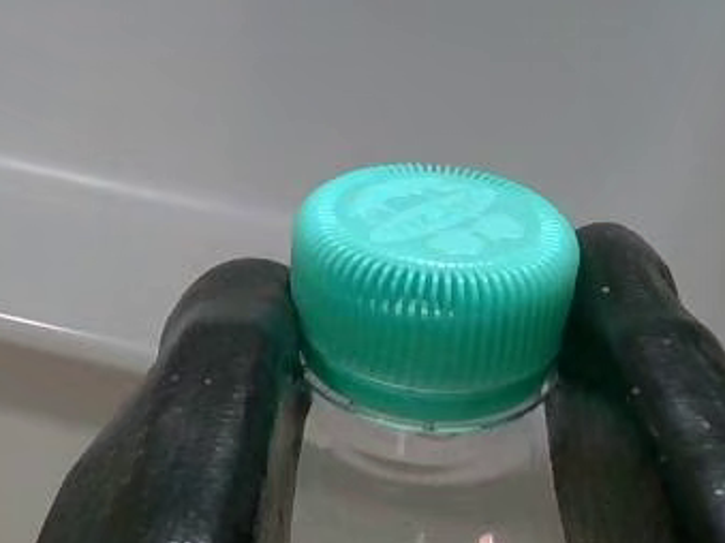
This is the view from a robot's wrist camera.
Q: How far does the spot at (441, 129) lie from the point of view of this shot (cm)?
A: Approximately 22.1 centimeters
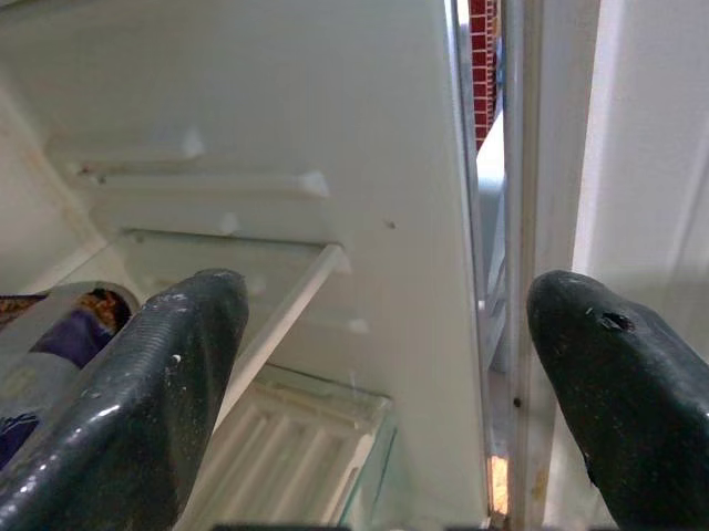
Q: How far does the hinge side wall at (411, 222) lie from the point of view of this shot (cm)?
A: Approximately 25.3 centimeters
